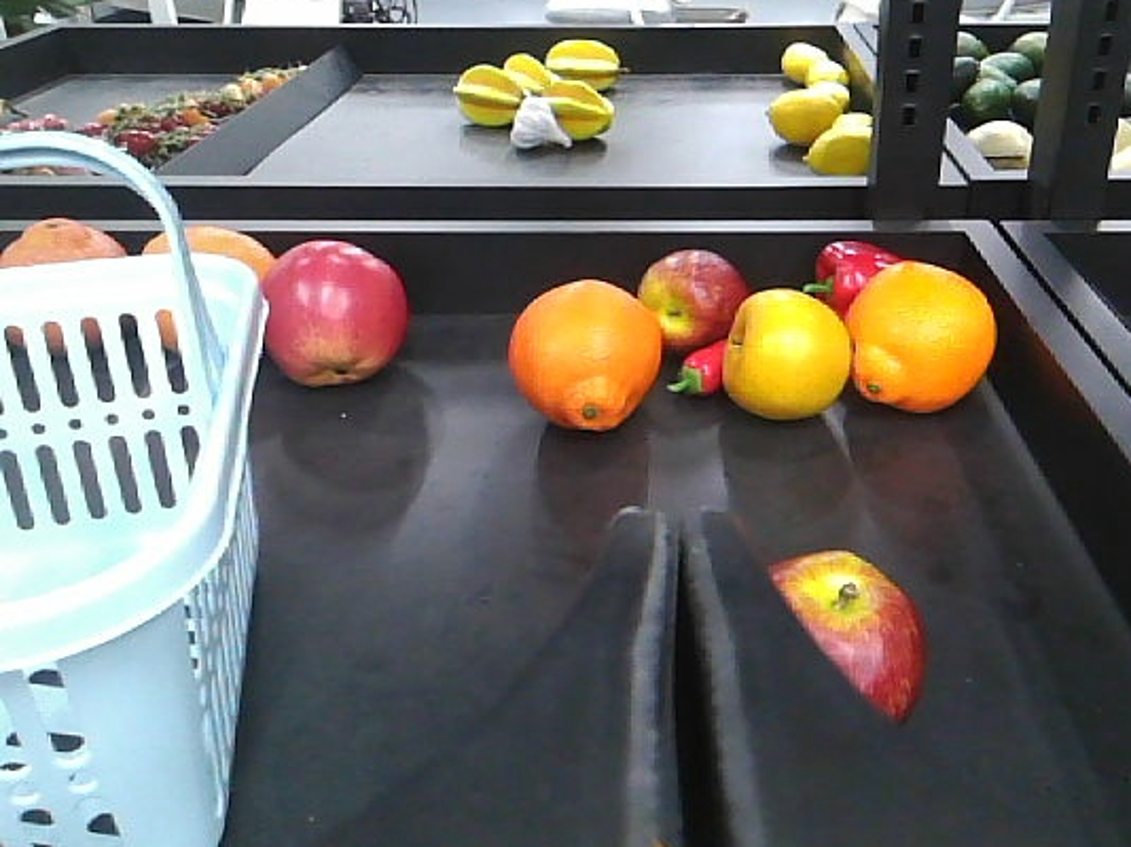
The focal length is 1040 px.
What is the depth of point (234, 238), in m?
0.731
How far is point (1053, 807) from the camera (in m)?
0.410
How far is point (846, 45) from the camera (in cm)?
138.2
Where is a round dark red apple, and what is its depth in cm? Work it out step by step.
Location: (848, 634)
Opposite edges: (803, 556), (920, 684)
Span in pixels = √((920 - 803)² + (684 - 556)²) = 173 px
Actual span ≈ 6.5 cm
Distance = focal length × actual span / span in pixels = 1040 × 6.5 / 173 = 39.1 cm
